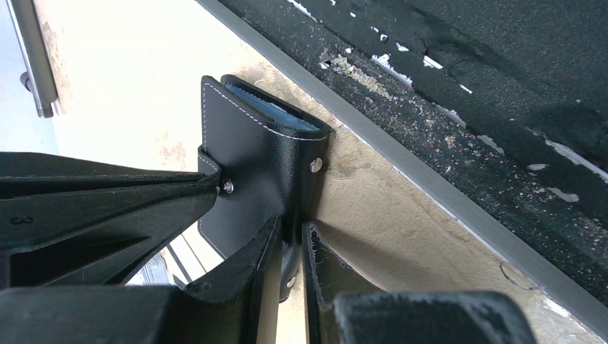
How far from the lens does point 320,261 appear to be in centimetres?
9.1

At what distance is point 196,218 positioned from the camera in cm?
15.2

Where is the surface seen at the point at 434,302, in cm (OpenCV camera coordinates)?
(1.3, 1.4, 3.3)

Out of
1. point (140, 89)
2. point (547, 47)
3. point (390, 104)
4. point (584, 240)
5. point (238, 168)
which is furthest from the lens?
point (140, 89)

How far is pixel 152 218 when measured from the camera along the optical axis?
0.431ft

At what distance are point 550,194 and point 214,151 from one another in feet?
0.456

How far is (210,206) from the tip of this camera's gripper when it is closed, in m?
0.043

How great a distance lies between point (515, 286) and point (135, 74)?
0.919 ft

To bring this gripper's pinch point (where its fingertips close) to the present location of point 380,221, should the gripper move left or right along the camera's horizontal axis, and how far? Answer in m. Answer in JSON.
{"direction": "right", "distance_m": 0.036}

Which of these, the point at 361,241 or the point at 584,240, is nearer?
the point at 584,240

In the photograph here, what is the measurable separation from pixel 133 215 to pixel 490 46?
13.4cm

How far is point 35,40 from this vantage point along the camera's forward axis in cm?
42.9

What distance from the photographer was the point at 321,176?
0.448ft

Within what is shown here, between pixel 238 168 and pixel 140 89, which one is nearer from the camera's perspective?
pixel 238 168

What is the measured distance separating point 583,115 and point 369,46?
60mm

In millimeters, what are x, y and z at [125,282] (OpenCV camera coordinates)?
(-85, 50, 141)

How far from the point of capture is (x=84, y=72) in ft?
1.137

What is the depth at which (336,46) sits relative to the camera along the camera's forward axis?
5.29 inches

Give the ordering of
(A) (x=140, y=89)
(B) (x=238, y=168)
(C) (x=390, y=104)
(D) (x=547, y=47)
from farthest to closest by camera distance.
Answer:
(A) (x=140, y=89) → (B) (x=238, y=168) → (C) (x=390, y=104) → (D) (x=547, y=47)

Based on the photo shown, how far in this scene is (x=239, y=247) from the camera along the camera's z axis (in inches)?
6.58

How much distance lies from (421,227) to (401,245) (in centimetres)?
1.3

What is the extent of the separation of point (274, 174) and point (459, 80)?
0.078 m

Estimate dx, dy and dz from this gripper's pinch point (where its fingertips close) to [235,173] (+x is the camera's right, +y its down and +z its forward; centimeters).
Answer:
(-2.8, -2.5, 0.2)

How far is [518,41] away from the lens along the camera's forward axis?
74 mm

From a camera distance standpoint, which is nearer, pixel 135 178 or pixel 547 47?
pixel 547 47

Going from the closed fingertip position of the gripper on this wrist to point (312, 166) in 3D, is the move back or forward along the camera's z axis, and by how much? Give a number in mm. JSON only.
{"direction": "back", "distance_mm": 23}

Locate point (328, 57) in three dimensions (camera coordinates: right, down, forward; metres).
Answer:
(0.009, -0.053, 0.139)
